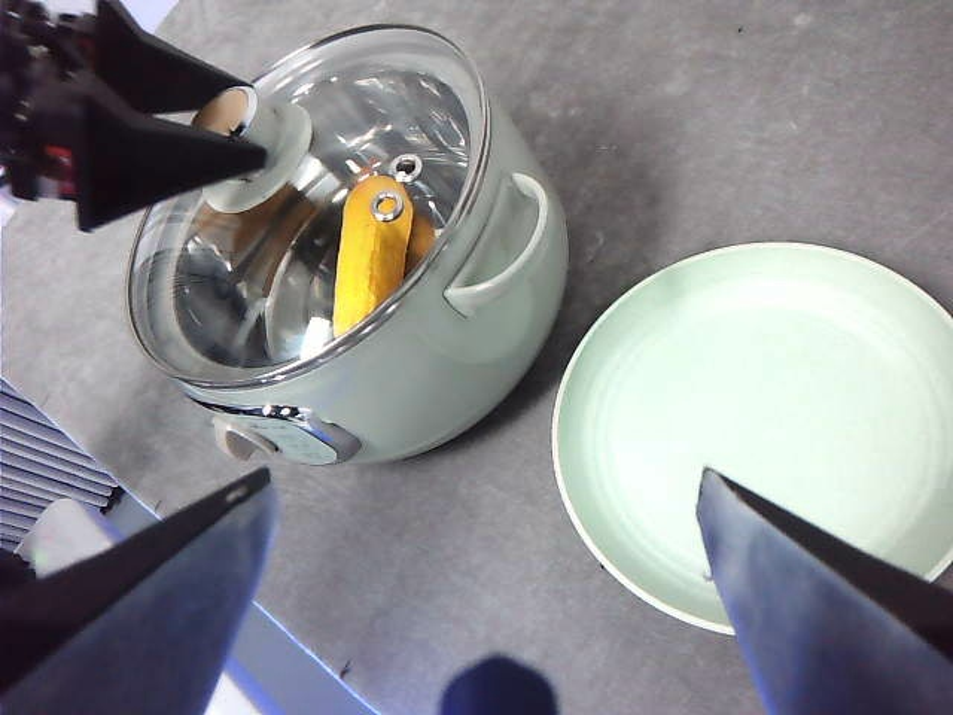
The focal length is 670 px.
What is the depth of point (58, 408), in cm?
62.6
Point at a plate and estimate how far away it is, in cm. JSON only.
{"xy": [782, 365], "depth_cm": 35.2}
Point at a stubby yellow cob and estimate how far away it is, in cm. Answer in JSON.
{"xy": [373, 253], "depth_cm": 40.4}
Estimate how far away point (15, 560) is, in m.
0.53
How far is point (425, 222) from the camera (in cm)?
45.8
